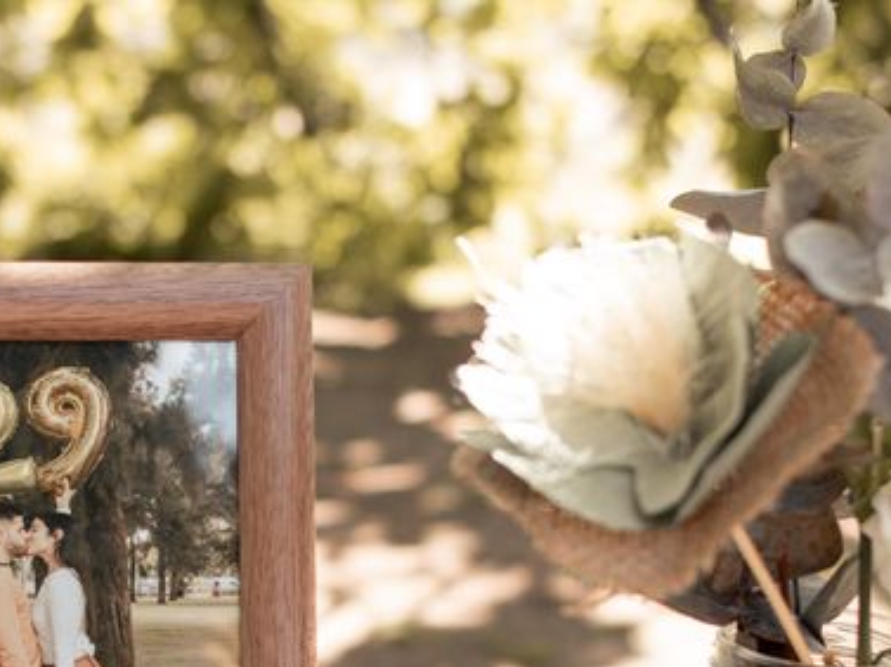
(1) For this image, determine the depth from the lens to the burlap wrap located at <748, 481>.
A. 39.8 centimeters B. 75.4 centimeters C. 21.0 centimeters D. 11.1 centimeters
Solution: B
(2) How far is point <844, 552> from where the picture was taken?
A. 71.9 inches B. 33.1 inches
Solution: B
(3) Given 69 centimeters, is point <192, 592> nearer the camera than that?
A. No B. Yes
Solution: A
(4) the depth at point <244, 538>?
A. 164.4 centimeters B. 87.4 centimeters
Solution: B
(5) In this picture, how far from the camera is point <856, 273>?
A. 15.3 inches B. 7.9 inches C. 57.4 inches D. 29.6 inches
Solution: D
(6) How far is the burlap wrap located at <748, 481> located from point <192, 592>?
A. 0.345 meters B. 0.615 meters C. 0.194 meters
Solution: C
